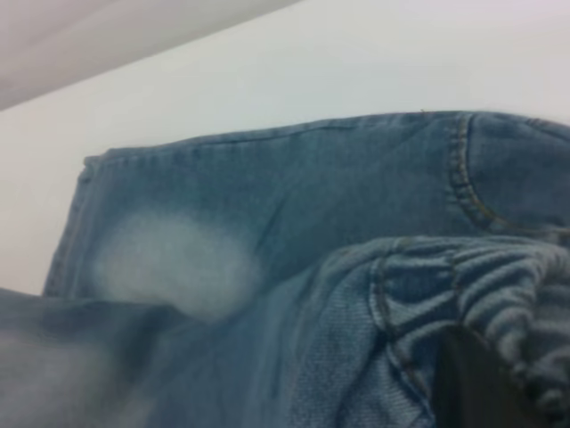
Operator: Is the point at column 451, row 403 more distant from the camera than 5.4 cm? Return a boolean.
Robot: true
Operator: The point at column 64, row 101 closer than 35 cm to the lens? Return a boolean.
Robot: false
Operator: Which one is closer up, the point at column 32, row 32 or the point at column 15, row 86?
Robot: the point at column 32, row 32
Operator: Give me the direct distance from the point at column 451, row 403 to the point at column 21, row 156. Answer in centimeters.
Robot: 61.1 cm
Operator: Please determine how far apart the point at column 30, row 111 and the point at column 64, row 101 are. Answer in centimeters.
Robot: 5.8 cm
